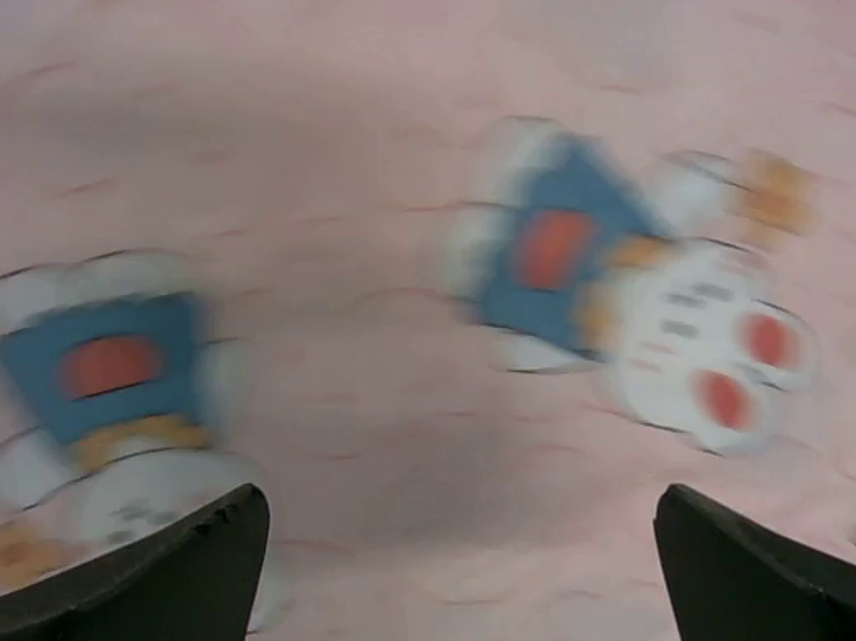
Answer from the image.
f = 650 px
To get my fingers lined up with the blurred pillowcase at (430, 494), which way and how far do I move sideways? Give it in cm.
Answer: Left 1.2 cm.
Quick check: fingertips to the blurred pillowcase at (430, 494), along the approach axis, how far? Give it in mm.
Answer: 39 mm.
